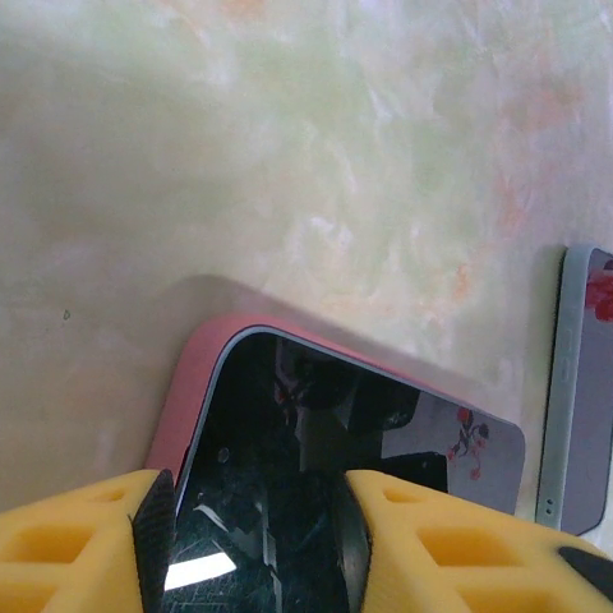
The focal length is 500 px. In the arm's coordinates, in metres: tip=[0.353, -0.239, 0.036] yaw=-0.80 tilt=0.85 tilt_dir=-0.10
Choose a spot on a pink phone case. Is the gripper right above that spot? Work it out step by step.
Pink phone case: pixel (175, 409)
Where the gripper would land: (218, 449)
Error right in the picture ≈ -0.007 m
Error up in the picture ≈ 0.008 m
Picture right, in the arm's axes = (cos(yaw), sin(yaw)) = (cos(-0.80), sin(-0.80)) = (0.697, -0.717)
Picture up, in the arm's axes = (-sin(yaw), cos(yaw)) = (0.717, 0.697)
Move = error right × picture right + error up × picture up = -0.007 × (0.697, -0.717) + 0.008 × (0.717, 0.697) = (0.001, 0.011) m
Goal = tip + move = (0.353, -0.239) + (0.001, 0.011) = (0.354, -0.228) m
Length of the move = √(0.001² + 0.011²) = 0.011 m
Lined up (within 0.02 m)? 0.011 < 0.02, so yes
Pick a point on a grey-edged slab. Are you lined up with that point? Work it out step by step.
Grey-edged slab: pixel (588, 385)
Where the gripper would land: (218, 449)
Error right in the picture ≈ 0.227 m
Error up in the picture ≈ -0.009 m, after correcting for the viewing angle (in raw pixels, the point is above the landing spot)
Picture right, in the arm's axes = (cos(yaw), sin(yaw)) = (cos(-0.80), sin(-0.80)) = (0.697, -0.717)
Picture up, in the arm's axes = (-sin(yaw), cos(yaw)) = (0.717, 0.697)
Move = error right × picture right + error up × picture up = 0.227 × (0.697, -0.717) + (-0.009) × (0.717, 0.697) = (0.152, -0.169) m
Goal = tip + move = (0.353, -0.239) + (0.152, -0.169) = (0.505, -0.408) m
Length of the move = √(0.152² + (-0.169)²) = 0.227 m
Lined up (within 0.02 m)? 0.227 ≥ 0.02, so no
